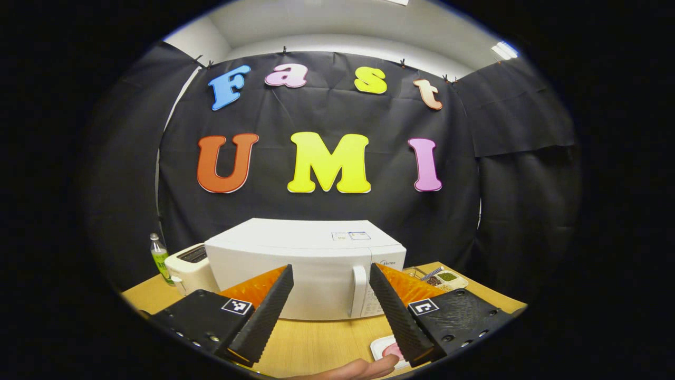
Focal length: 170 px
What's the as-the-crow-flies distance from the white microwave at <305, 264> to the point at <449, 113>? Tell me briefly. About 44.9 inches apart.
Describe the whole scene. A black gripper with orange inner parts and square markers points at a white microwave on a light wooden table, with a bottle and a cream appliance to the left and a tray to the right. Part of a hand is visible at the bottom near a small white dish. Behind the table, a black curtain carries colourful letters spelling "Fast UMI".
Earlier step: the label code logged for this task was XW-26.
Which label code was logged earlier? XW-26
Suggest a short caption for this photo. Gripper facing a white microwave
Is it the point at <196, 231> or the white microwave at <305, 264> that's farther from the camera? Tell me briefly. The point at <196, 231>, it's more distant.
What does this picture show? A fisheye view shows a two-jawed gripper in front of a white microwave on a wooden table, with colourful letters on a black curtain behind it.
